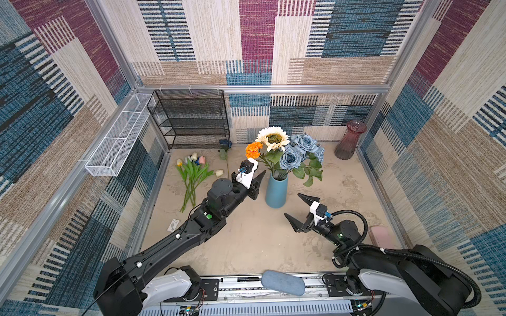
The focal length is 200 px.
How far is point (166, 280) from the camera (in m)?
0.556
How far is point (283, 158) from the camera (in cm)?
68.6
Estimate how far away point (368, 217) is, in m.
0.940
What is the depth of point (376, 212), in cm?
95.6
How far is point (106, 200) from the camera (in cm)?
75.9
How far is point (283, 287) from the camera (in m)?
0.724
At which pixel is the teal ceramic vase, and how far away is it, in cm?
(276, 191), 84.3 cm
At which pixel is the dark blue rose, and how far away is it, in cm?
(226, 142), 117.4 cm
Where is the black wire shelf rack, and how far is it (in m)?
(188, 119), 1.130 m
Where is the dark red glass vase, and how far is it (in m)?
(345, 147), 1.105 m
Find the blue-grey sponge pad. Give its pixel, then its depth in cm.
(271, 280), 74.0 cm
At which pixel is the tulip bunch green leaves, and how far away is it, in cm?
(195, 169), 107.3 cm
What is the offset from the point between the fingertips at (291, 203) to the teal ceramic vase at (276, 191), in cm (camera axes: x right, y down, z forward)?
-4.5, -3.1, 9.9
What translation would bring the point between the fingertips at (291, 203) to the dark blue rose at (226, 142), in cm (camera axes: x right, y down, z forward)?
-30.6, -27.1, 43.0
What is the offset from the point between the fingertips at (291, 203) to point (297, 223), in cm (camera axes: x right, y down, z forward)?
0.8, 5.7, -6.1
